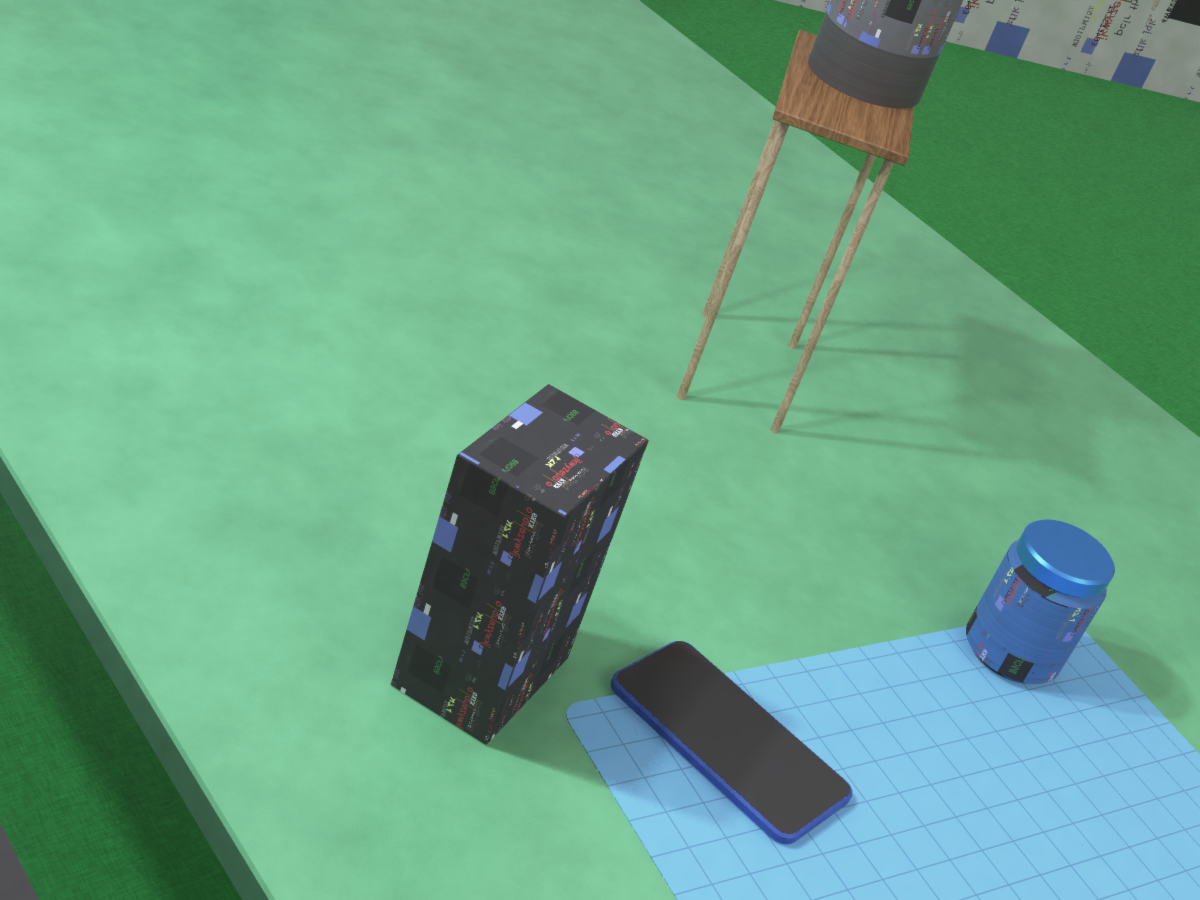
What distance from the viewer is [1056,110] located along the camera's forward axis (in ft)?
12.751

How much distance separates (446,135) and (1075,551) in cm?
72.8

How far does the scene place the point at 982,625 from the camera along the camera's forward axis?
111.3 cm

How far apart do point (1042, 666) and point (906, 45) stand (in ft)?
1.440

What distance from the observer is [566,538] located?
863 millimetres

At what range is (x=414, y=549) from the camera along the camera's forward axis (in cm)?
105.4

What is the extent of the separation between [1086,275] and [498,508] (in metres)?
2.560

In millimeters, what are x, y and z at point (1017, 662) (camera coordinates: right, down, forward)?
(278, 141, 1101)

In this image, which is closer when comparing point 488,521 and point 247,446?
point 488,521

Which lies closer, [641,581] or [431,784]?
[431,784]

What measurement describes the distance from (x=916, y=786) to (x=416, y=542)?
34.7 centimetres

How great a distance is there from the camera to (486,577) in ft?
2.894

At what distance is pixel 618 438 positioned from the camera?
35.72 inches

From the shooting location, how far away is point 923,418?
1362mm

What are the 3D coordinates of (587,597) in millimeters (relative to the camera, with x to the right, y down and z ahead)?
(-7, 87, 976)

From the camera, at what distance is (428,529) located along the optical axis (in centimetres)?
107.4

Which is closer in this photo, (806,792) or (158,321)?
(806,792)
